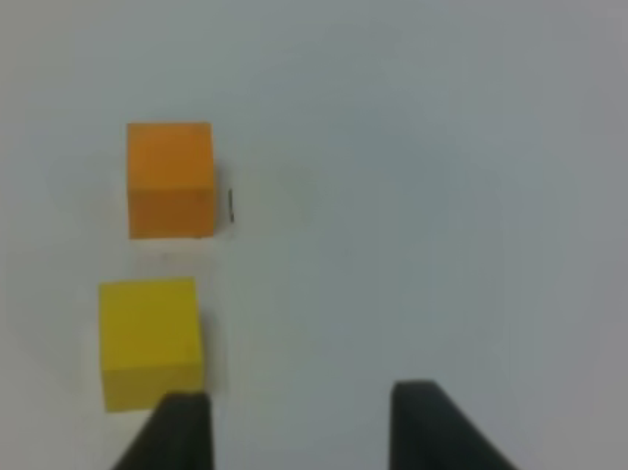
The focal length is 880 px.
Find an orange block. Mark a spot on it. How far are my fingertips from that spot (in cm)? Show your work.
Where the fingertips would meet: at (291, 438), depth ≈ 12.0 cm
Orange block: at (169, 176), depth ≈ 39.4 cm
Ahead = object depth - fingertip depth = 39.4 - 12.0 = 27.4 cm
Right of the fingertips ≈ -4.3 cm
Down from the fingertips ≈ -4.6 cm
Total distance = √(ahead² + right² + down²) = √(27.4² + (-4.3)² + (-4.6)²) = 28.1 cm
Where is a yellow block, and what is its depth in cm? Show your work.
Location: (149, 342)
Edges: (100, 348), (201, 340)
Size in pixels = √((201 - 100)² + (348 - 340)²) = 101 px
True size ≈ 3.9 cm
Distance = focal length × true size / size in pixels = 880 × 3.9 / 101 = 34.0 cm
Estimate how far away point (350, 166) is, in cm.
45.9
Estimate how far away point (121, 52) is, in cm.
49.6
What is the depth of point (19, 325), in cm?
38.6
